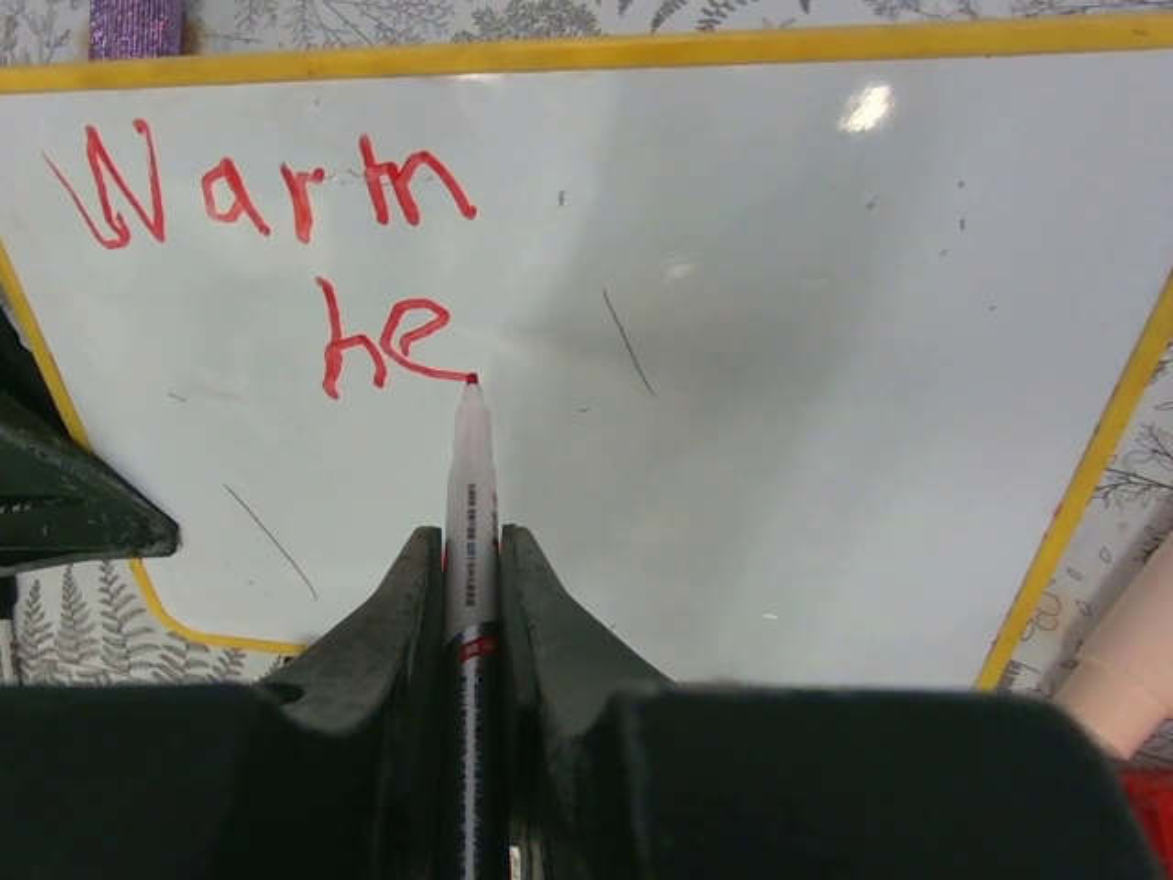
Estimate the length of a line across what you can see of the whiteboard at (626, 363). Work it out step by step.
Actual span: about 29.7 cm
Endpoints: (41, 360), (1150, 367)
Span in pixels = sqrt((1150 - 41)^2 + (367 - 360)^2) = 1109 px
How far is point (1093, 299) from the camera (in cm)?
17.5
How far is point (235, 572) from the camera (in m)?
0.287
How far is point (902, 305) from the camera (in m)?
0.184
